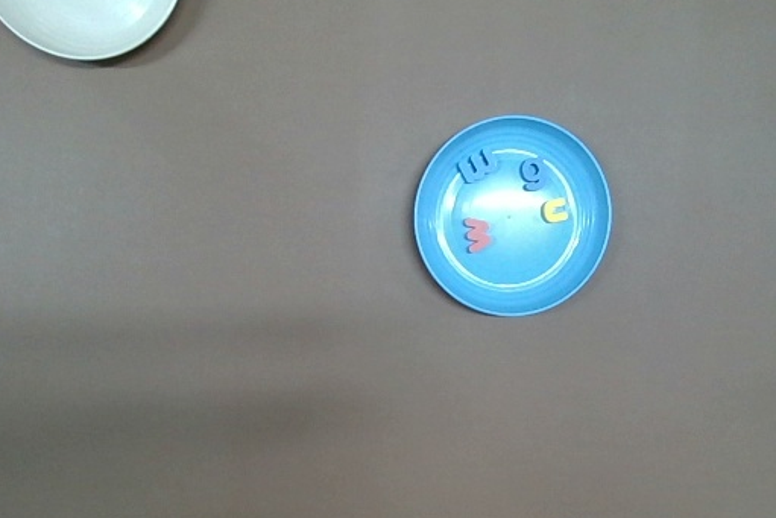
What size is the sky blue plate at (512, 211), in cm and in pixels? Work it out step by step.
Actual span ≈ 19.7 cm
Edges: (513, 116), (513, 315)
Span in the image = 315 − 116 = 199 px
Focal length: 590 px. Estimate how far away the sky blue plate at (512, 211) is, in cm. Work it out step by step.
Distance = focal length × actual span / span in the image = 590 × 19.7 / 199 = 58.4 cm
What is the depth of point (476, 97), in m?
0.59
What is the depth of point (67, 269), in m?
0.60
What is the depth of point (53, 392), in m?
0.61
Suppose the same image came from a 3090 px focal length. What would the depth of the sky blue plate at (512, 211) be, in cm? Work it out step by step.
Distance = focal length × actual span / span in the image = 3090 × 19.7 / 199 = 305.9 cm
